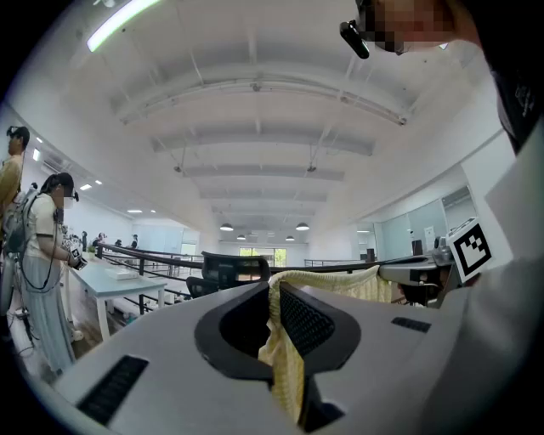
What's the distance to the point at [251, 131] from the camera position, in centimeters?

The point at [251, 131] has a depth from the camera of 259.5 centimeters.

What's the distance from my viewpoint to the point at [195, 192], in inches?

The z-distance from the camera to the point at [195, 192] is 197.3 inches.

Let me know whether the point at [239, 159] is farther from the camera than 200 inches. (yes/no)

no

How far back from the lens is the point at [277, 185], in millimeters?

From the lens, the point at [277, 185] is about 4977 millimeters away.

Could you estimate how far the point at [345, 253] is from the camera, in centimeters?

From where the picture was taken, the point at [345, 253] is about 451.5 centimeters away.

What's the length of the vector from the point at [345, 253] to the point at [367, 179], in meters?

Measured in 3D, the distance from the point at [345, 253] to the point at [367, 179] is 2.873 meters.

